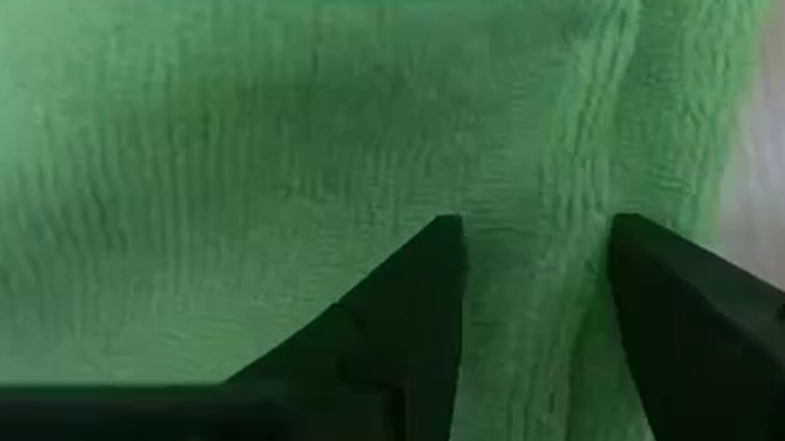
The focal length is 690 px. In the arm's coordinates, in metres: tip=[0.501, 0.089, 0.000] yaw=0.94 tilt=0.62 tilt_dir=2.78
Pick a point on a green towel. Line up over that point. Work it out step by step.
Green towel: pixel (587, 161)
Spot straight below the gripper: (537, 237)
Offset right in the picture ≈ 0.008 m
Offset up in the picture ≈ 0.012 m
Picture right, in the arm's axes = (cos(yaw), sin(yaw)) = (cos(0.94), sin(0.94)) = (0.590, 0.808)
Picture up, in the arm's axes = (-sin(yaw), cos(yaw)) = (-0.808, 0.590)
Move = offset right · picture right + offset up · picture up = 0.008 · (0.590, 0.808) + 0.012 · (-0.808, 0.590) = (-0.005, 0.014) m
New position = tip + move = (0.501, 0.089) + (-0.005, 0.014) = (0.496, 0.103) m
Distance to move = √((-0.005)² + 0.014²) = 0.015 m
Lined up to begin with (within 0.02 m)? 0.015 < 0.02, so yes
